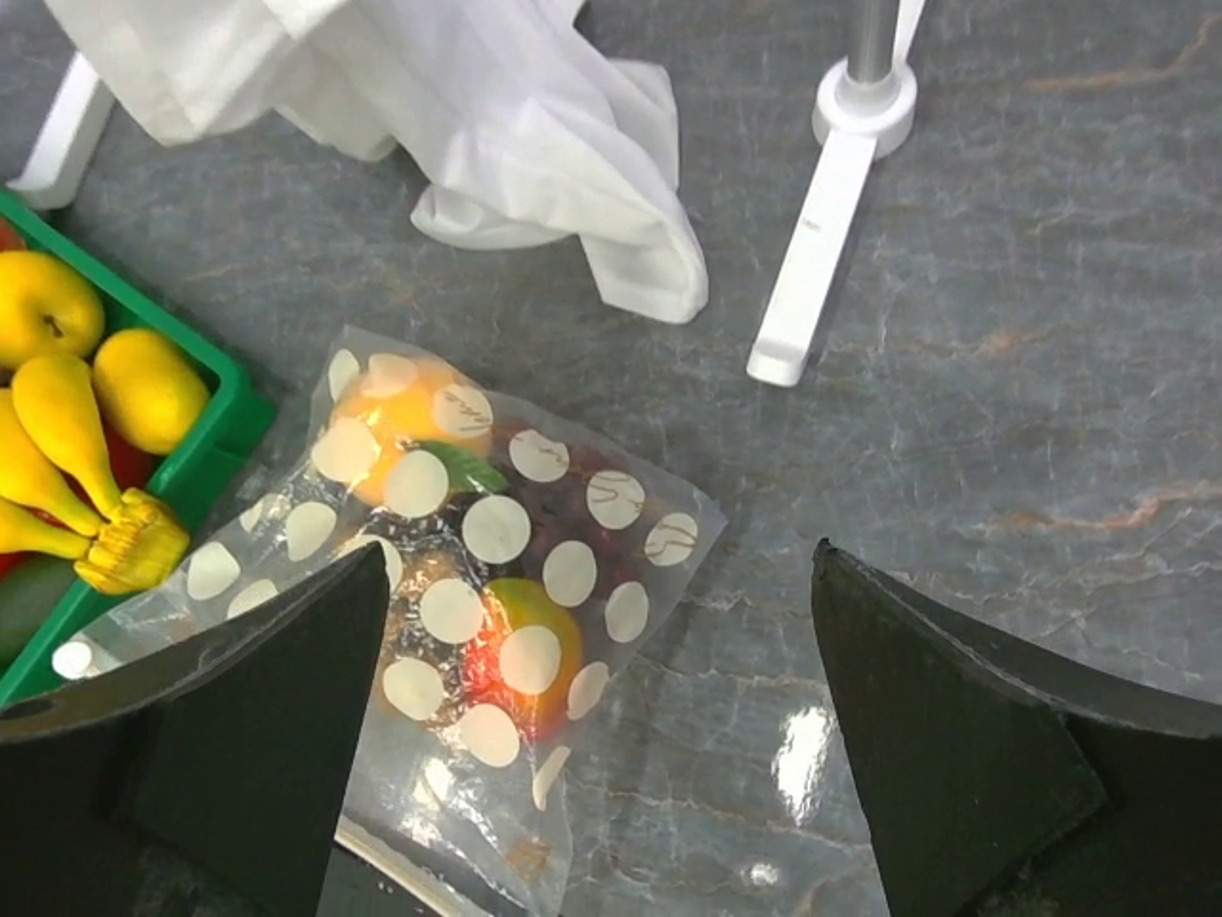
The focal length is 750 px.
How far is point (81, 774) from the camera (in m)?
0.062
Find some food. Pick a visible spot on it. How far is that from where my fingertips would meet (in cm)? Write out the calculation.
Where the fingertips would meet: at (597, 564), depth ≈ 14.9 cm
Food: at (149, 392), depth ≈ 41.9 cm
Ahead = object depth − fingertip depth = 41.9 − 14.9 = 27.0 cm
Right of the fingertips ≈ -25.7 cm
Down from the fingertips ≈ -5.9 cm
Straight-line distance = √(ahead² + right² + down²) = √(27.0² + (-25.7)² + (-5.9)²) = 37.7 cm
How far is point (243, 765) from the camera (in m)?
0.090
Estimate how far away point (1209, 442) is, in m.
0.381
